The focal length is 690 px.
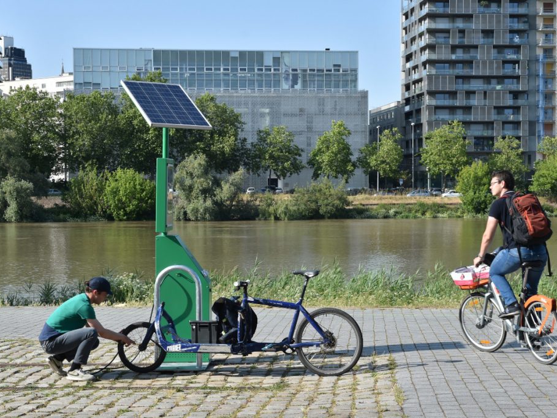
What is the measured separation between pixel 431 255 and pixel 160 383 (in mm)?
24578

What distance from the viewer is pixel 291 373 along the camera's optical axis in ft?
22.7

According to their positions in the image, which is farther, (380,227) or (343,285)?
(380,227)

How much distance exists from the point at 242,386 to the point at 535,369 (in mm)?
2782

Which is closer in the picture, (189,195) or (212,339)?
(212,339)

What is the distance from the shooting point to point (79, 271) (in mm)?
24769

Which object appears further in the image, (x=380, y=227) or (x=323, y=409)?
(x=380, y=227)

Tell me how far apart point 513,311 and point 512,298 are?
13cm

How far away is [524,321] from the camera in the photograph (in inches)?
280

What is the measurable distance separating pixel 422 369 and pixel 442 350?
3.13 ft

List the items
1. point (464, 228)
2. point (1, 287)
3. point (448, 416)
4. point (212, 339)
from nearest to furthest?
point (448, 416)
point (212, 339)
point (1, 287)
point (464, 228)

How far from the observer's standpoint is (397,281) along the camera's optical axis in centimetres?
1429

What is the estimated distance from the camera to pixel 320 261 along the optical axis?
91.8 ft

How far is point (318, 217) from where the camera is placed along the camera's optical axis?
2555 inches

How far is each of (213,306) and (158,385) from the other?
90cm

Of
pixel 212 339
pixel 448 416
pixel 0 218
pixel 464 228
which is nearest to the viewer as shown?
pixel 448 416

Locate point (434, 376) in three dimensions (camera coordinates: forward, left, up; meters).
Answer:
(6.33, -1.43, -1.53)

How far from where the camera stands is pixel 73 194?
64175mm

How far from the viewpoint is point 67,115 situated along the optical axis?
75.6 meters

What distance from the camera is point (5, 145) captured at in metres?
61.3

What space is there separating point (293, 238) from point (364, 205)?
28.3 metres

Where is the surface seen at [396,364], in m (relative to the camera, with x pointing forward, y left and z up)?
(6.85, -1.17, -1.55)

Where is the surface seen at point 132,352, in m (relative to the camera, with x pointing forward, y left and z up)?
(7.22, 1.52, -1.49)
